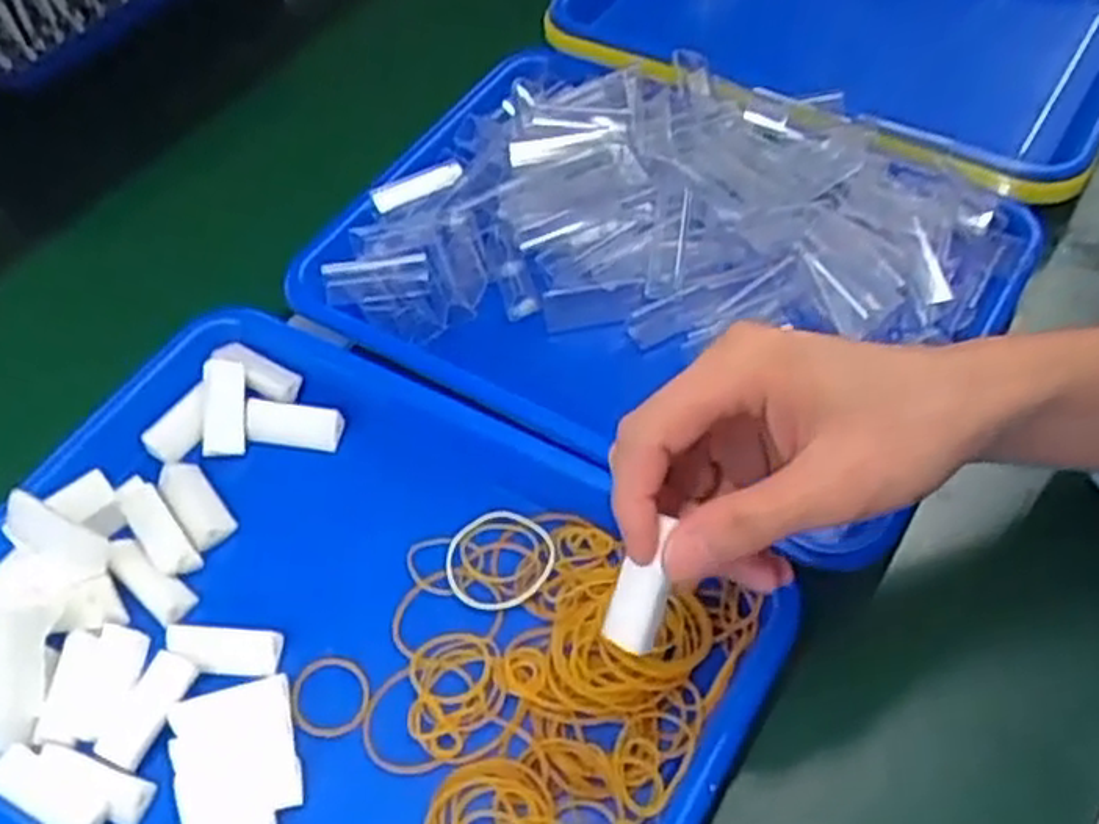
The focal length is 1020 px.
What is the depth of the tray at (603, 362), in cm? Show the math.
Edges: (319, 235), (907, 524)
Actual span ≈ 33.3 cm
Span in the image = √((907 - 319)² + (524 - 235)²) = 655 px
Distance from the camera = focal length × actual span / span in the image = 1020 × 33.3 / 655 = 51.9 cm
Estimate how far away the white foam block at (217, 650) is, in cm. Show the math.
Edges: (165, 647), (281, 655)
Actual span ≈ 4.9 cm
Span in the image = √((281 - 165)² + (655 - 647)²) = 116 px
Distance from the camera = focal length × actual span / span in the image = 1020 × 4.9 / 116 = 43.1 cm
